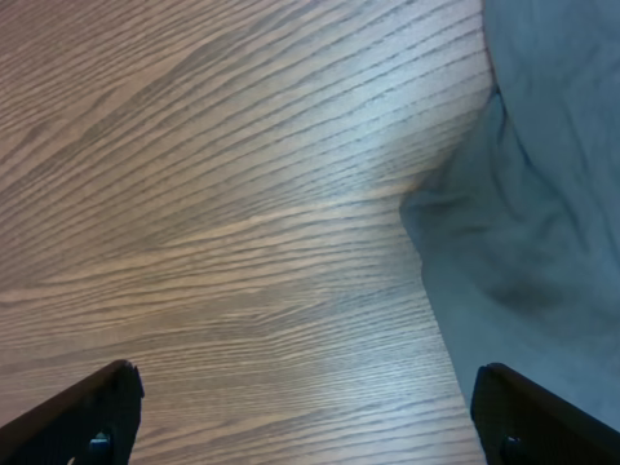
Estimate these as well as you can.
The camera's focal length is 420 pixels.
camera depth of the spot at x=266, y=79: 26.9 cm
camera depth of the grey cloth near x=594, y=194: 21.3 cm
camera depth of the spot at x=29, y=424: 6.3 cm
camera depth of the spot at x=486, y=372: 9.1 cm
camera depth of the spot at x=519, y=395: 7.6 cm
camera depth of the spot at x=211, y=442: 37.5 cm
